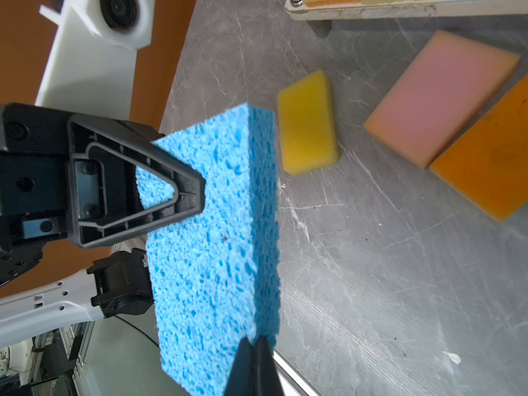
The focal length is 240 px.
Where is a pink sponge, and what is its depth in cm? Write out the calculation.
Pixel: (458, 70)
Edge pixels: (409, 66), (471, 116)
Apparent size = √((471 − 409)² + (116 − 66)²) = 80 px
True size ≈ 7.3 cm
Depth = focal length × true size / apparent size = 240 × 7.3 / 80 = 21.9 cm
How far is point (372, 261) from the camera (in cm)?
27.2
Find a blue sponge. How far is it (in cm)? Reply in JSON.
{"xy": [212, 254], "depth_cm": 10.1}
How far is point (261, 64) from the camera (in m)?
0.408
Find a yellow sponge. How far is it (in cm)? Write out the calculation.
Pixel: (306, 116)
Edge pixels: (301, 80), (312, 169)
Apparent size = √((312 − 301)² + (169 − 80)²) = 90 px
True size ≈ 11.4 cm
Depth = focal length × true size / apparent size = 240 × 11.4 / 90 = 30.4 cm
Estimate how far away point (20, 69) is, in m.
0.450
